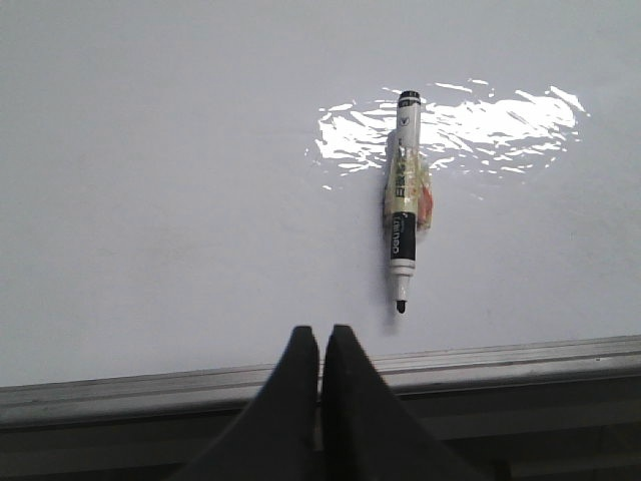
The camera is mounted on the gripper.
How far apart, point to point, are pixel (369,165) and pixel (522,55) (inches)? Say it as you would aloud.
Six inches
I'd like the distance from the camera to pixel (153,195). (in inches) Say it as you would aloud.
Twelve inches
Range to pixel (522,55) (inches)? Say it as you would aloud.
Fourteen inches
